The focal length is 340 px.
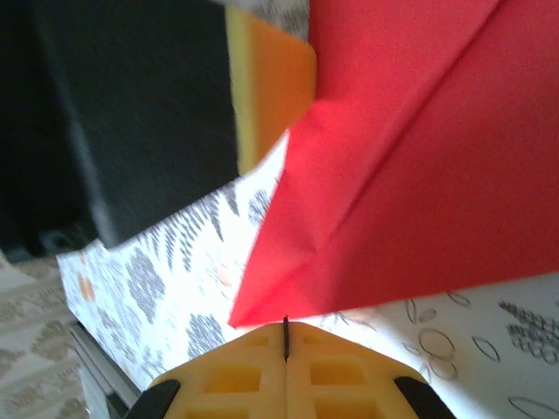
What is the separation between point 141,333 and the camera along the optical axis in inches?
10.77

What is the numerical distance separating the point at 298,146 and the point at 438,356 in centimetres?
7.1

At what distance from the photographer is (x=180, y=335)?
8.36 inches

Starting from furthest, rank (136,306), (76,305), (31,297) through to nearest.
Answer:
(31,297)
(76,305)
(136,306)

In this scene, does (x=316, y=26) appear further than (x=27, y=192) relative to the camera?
Yes

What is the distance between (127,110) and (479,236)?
0.251 ft

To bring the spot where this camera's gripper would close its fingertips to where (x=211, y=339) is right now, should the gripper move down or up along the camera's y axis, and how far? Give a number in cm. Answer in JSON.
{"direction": "down", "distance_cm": 3.4}

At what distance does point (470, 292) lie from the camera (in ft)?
0.256

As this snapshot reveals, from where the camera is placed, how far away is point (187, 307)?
0.196m

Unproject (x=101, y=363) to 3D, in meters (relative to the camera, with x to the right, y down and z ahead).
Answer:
(-0.233, 0.200, 0.437)

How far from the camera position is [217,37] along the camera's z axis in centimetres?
6.3

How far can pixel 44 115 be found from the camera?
0.064 metres

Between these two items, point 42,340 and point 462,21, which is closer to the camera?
point 462,21

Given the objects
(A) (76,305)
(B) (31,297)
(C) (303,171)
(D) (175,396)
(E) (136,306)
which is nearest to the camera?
(D) (175,396)

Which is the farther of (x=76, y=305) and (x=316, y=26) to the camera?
(x=76, y=305)

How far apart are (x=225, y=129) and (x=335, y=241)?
49mm

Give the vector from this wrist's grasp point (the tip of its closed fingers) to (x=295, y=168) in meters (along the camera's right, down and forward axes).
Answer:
(0.003, -0.049, 0.017)

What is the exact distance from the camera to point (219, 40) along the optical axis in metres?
0.064

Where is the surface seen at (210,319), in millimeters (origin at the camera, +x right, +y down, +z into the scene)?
(-38, 57, 177)

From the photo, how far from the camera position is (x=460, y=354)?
0.083 metres

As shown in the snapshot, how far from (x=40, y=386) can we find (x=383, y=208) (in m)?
0.673

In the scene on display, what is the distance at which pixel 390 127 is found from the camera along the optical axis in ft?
0.269

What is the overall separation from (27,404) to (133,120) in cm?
67.5

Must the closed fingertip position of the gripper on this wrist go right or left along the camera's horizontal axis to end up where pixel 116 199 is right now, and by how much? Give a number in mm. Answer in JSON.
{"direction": "left", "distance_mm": 36}

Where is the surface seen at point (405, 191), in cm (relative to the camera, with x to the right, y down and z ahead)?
(3.0, -0.4, 8.3)

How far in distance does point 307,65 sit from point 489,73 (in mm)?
43

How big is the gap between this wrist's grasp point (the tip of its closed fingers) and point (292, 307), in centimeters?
2.6
